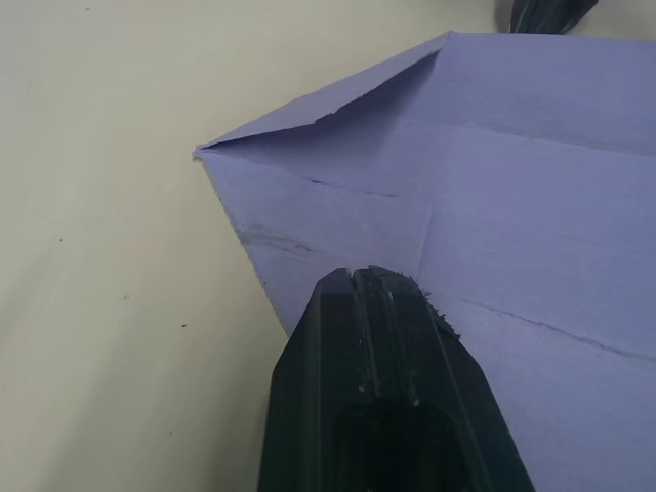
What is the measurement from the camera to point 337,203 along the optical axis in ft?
0.362

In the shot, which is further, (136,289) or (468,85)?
(468,85)

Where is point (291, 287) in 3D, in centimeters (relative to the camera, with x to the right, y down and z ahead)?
(-0.9, 1.0, 9.7)

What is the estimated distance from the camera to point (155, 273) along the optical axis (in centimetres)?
10.2

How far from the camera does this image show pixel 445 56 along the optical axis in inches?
5.76

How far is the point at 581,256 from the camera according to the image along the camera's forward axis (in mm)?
98

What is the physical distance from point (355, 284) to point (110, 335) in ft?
0.195

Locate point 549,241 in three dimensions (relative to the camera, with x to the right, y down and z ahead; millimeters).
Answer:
(56, -1, 101)

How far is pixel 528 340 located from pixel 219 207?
3.31 inches

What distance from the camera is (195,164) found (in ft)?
0.397

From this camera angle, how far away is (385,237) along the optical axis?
106mm

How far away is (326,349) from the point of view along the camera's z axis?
2.39 inches

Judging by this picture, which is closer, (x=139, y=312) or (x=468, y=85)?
(x=139, y=312)

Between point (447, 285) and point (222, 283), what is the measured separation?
0.182 ft

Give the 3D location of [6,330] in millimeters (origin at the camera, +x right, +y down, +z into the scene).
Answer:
(-75, 20, 93)

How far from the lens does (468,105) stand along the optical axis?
13.4 cm

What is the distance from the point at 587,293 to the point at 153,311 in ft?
0.335

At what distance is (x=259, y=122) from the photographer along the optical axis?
4.88 inches

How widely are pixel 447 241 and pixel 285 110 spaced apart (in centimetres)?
6.5

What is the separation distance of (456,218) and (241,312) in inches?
2.42

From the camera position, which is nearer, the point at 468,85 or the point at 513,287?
the point at 513,287
